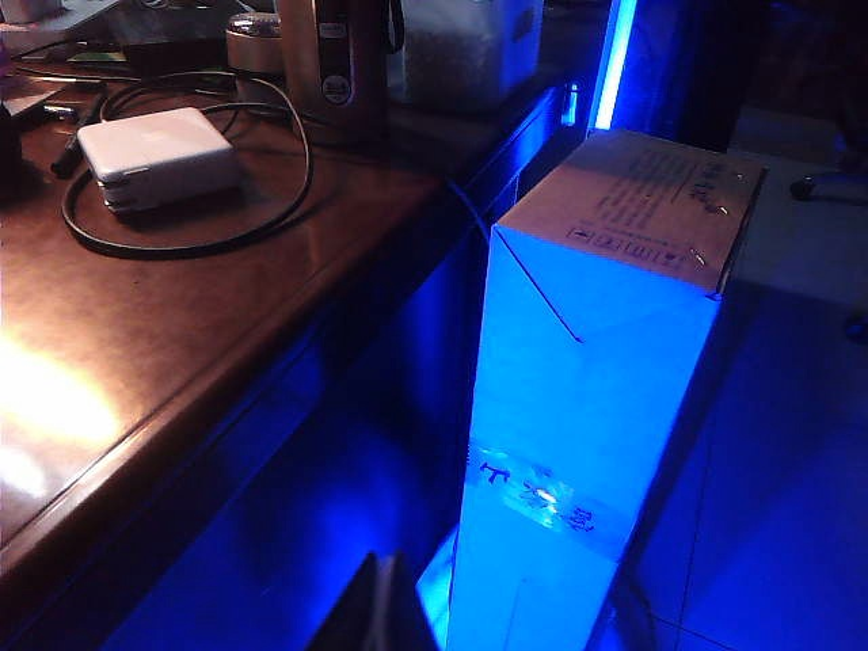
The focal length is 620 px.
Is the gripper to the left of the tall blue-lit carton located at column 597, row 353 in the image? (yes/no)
Yes.
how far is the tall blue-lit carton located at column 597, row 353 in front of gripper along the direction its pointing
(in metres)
0.208 m from the fingertips.
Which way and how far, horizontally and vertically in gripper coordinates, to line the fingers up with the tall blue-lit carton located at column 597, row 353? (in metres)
Move the gripper 0.087 m right and 0.101 m down.
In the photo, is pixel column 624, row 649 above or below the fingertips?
Pixel column 624, row 649 appears below the fingertips in the photo.
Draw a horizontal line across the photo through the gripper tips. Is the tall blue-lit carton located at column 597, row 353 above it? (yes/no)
Yes.
